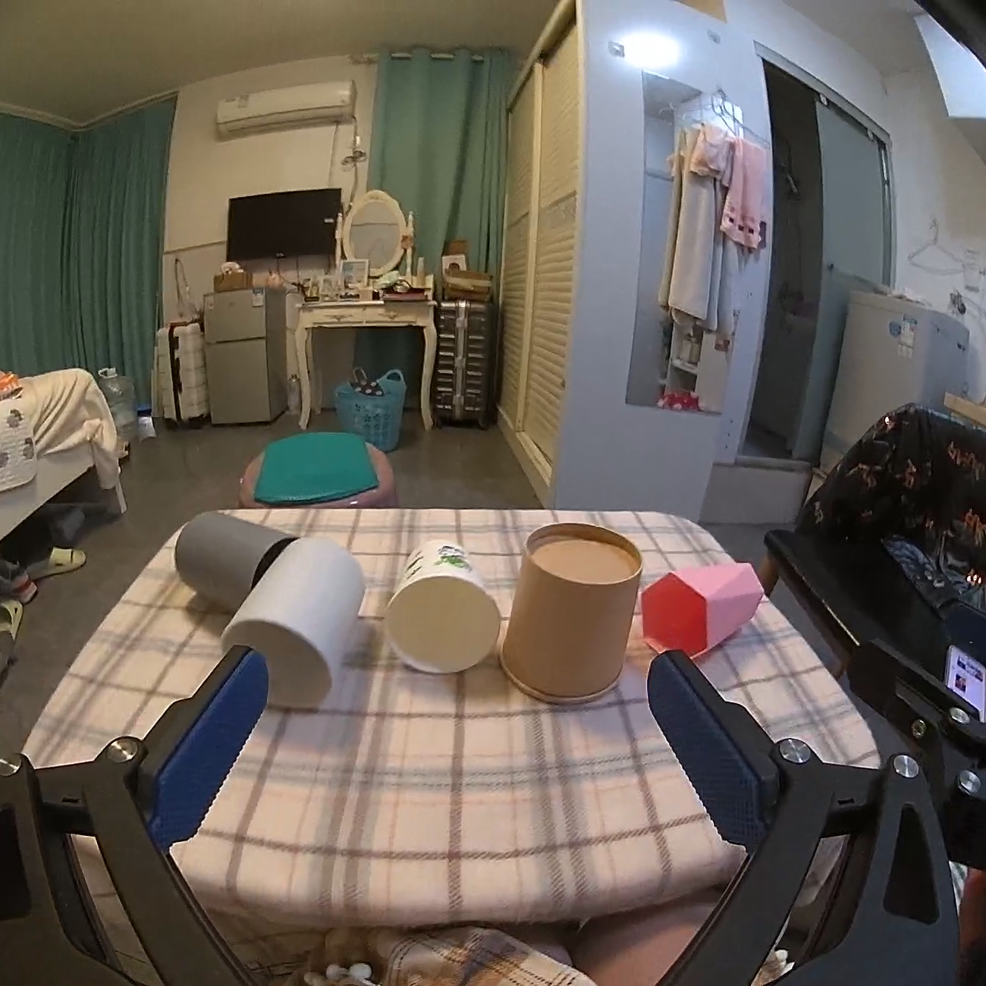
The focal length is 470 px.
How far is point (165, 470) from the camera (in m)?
1.917
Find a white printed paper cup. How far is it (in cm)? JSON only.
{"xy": [441, 617], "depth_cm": 28.1}
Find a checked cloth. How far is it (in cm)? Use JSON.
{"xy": [425, 799], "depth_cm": 21.0}
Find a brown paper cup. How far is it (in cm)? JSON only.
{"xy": [580, 573], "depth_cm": 25.8}
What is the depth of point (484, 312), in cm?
228.3
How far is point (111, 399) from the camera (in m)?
2.130
